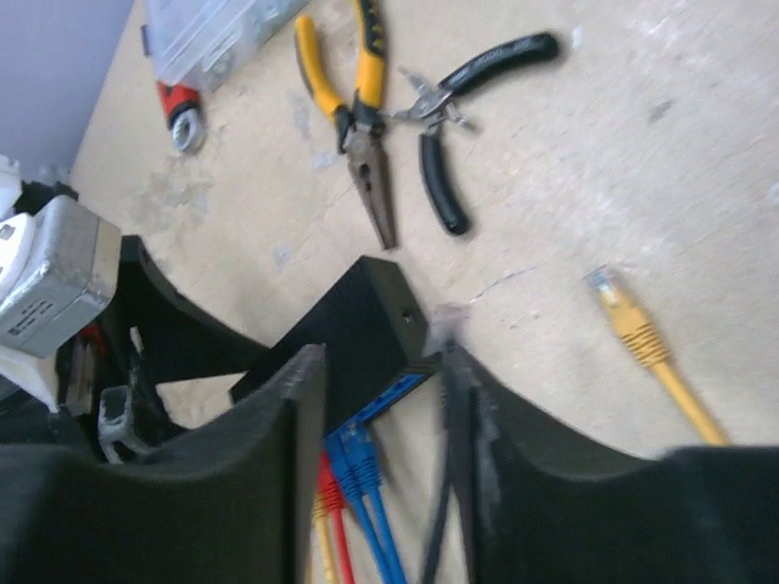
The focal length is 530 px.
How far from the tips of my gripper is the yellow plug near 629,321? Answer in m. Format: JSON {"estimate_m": 0.119}
